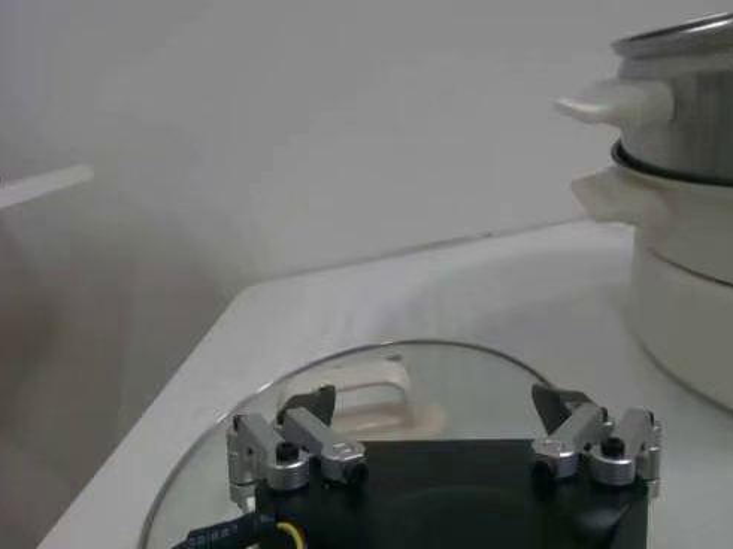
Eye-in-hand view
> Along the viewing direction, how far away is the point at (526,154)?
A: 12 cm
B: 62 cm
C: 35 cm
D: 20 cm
B
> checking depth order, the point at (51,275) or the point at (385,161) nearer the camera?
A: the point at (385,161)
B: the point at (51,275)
A
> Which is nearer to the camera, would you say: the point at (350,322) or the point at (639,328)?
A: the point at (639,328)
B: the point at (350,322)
A
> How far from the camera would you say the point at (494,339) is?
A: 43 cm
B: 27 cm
A
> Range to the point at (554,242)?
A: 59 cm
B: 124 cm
A
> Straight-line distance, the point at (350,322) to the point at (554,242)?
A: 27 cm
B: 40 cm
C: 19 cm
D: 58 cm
A
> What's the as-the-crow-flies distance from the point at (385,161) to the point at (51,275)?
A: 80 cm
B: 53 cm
B
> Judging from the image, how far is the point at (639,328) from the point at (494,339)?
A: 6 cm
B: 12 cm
B
